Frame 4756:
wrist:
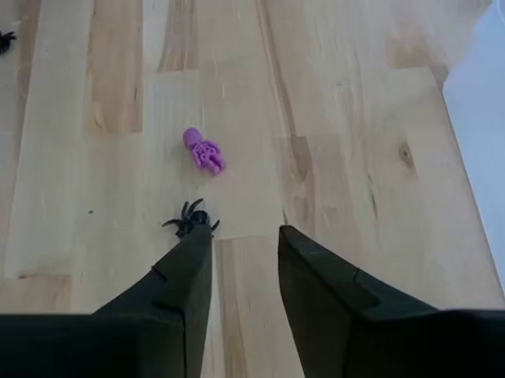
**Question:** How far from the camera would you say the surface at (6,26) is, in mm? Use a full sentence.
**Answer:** Looking through the camera, the surface at (6,26) is about 258 mm away.

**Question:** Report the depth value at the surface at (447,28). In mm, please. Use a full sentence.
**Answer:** Seen from the camera, the surface at (447,28) lies at a depth of 269 mm.

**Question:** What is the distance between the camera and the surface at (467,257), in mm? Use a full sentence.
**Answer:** From the lens, the surface at (467,257) is about 210 mm away.

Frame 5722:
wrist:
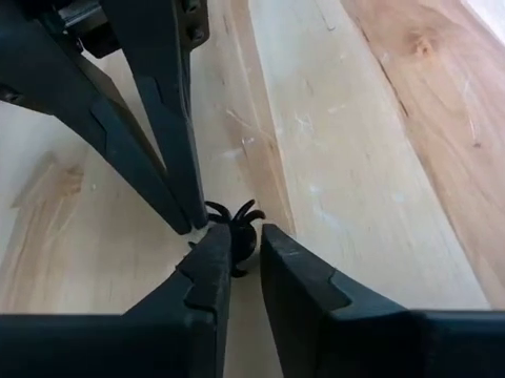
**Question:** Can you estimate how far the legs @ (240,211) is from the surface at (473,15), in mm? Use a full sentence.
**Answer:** The straight-line distance between the surface at (473,15) and the legs @ (240,211) is 119 mm.

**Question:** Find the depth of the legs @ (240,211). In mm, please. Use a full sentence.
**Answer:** Along the camera's viewing axis, the legs @ (240,211) is 119 mm out.

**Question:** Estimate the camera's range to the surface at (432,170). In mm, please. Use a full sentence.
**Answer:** The surface at (432,170) is at a depth of 112 mm.

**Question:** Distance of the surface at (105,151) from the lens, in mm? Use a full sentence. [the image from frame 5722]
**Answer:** The camera sees the surface at (105,151) at a depth of 100 mm.

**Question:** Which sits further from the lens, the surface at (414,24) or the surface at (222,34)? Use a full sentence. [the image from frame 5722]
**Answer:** Depth comparison of the surface at (222,34) and the surface at (414,24): the farther is the surface at (222,34).

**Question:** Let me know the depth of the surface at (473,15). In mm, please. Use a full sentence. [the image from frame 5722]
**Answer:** The surface at (473,15) has a depth from the camera of 140 mm.

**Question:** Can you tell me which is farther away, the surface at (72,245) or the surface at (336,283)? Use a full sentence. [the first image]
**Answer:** Given the surface at (72,245) and the surface at (336,283), the farther one from the lens is the surface at (72,245).

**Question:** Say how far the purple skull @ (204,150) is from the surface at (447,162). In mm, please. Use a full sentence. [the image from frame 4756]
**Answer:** The estimated distance from the surface at (447,162) to the purple skull @ (204,150) is 155 mm.

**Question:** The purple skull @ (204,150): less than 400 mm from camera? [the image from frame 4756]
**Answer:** yes

